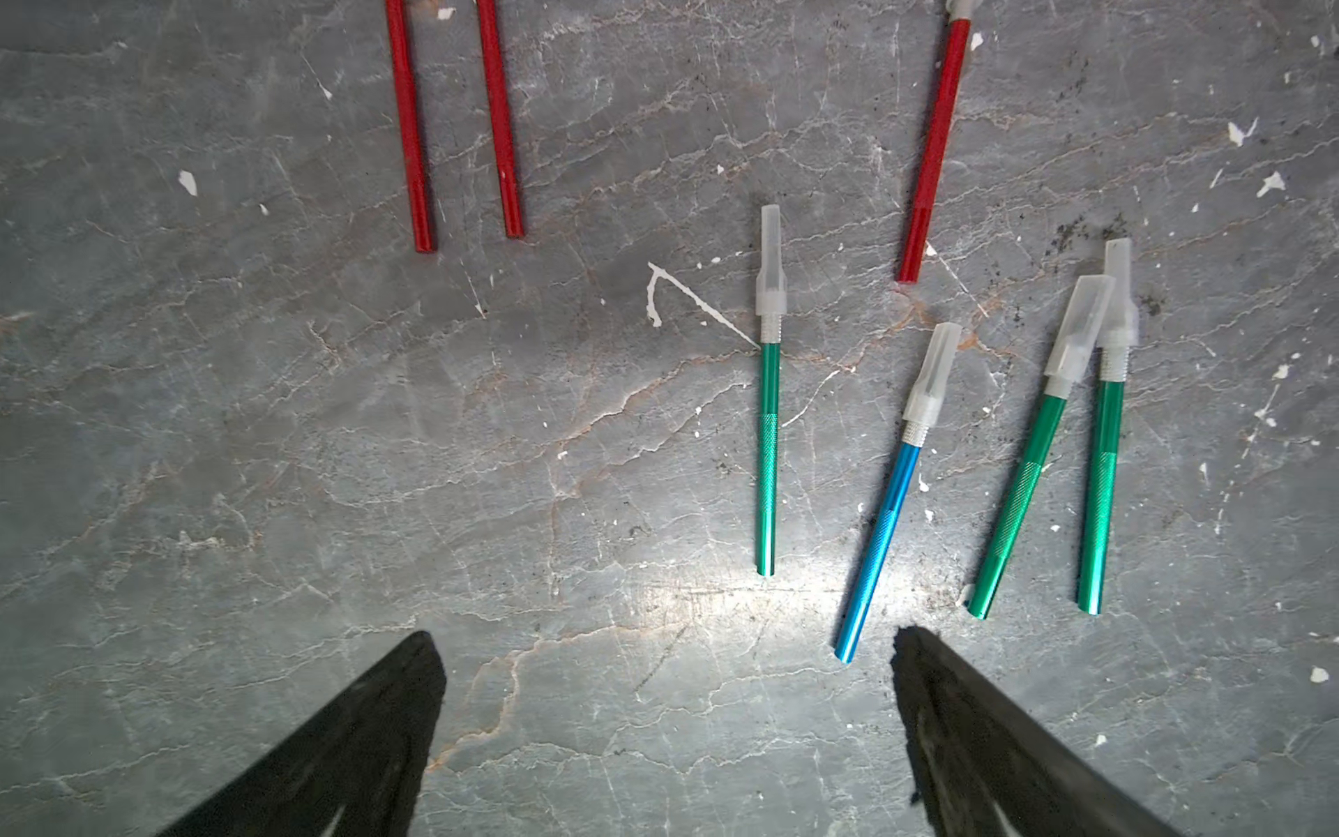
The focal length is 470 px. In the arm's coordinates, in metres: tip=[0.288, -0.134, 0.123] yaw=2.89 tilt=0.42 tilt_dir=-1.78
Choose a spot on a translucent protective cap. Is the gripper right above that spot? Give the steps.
Translucent protective cap: pixel (932, 381)
Where the gripper would land: (672, 508)
Offset right in the image ~ 0.104 m
Offset up in the image ~ 0.052 m
Image right, in the arm's axes = (cos(yaw), sin(yaw)) = (cos(2.89), sin(2.89)) = (-0.969, 0.249)
Image up, in the arm's axes = (-sin(yaw), cos(yaw)) = (-0.249, -0.969)
Move = offset right * image right + offset up * image up = 0.104 * (-0.969, 0.249) + 0.052 * (-0.249, -0.969) = (-0.114, -0.024) m
New position = tip + move = (0.288, -0.134) + (-0.114, -0.024) = (0.174, -0.158) m
Length of the move = sqrt((-0.114)**2 + (-0.024)**2) = 0.116 m
Lined up (within 0.02 m)? 0.116 >= 0.02, so no
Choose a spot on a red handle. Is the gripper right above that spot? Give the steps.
Red handle: pixel (936, 141)
Where the gripper would land: (672, 508)
Offset right in the image ~ 0.104 m
Offset up in the image ~ 0.140 m
Image right, in the arm's axes = (cos(yaw), sin(yaw)) = (cos(2.89), sin(2.89)) = (-0.969, 0.249)
Image up, in the arm's axes = (-sin(yaw), cos(yaw)) = (-0.249, -0.969)
Move = offset right * image right + offset up * image up = 0.104 * (-0.969, 0.249) + 0.140 * (-0.249, -0.969) = (-0.136, -0.110) m
New position = tip + move = (0.288, -0.134) + (-0.136, -0.110) = (0.152, -0.244) m
Length of the move = sqrt((-0.136)**2 + (-0.110)**2) = 0.175 m
Lined up (within 0.02 m)? 0.175 >= 0.02, so no
